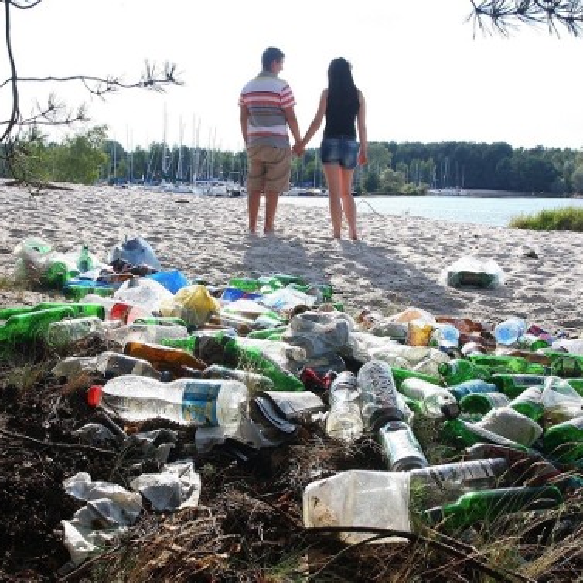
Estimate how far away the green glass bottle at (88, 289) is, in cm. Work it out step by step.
Endpoints: (62, 291), (114, 291)
Real span ≈ 32.2 cm
Apparent span = 114 − 62 = 52 px
Focal length ≈ 690 px
Depth = focal length × real span / apparent span = 690 × 32.2 / 52 = 427.3 cm
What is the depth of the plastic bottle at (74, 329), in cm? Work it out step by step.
Endpoints: (45, 337), (104, 322)
Real span ≈ 26.3 cm
Apparent span = √((104 − 45)² + (337 − 322)²) = 61 px
Depth = focal length × real span / apparent span = 690 × 26.3 / 61 = 297.5 cm
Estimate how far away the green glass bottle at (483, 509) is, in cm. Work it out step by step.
Endpoints: (425, 518), (559, 489)
Real span ≈ 35.4 cm
Apparent span = √((559 − 425)² + (518 − 489)²) = 137 px
Depth = focal length × real span / apparent span = 690 × 35.4 / 137 = 178.3 cm
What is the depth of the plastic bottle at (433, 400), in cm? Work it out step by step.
Endpoints: (398, 387), (460, 411)
Real span ≈ 23.7 cm
Apparent span = √((460 − 398)² + (411 − 387)²) = 66 px
Depth = focal length × real span / apparent span = 690 × 23.7 / 66 = 247.8 cm
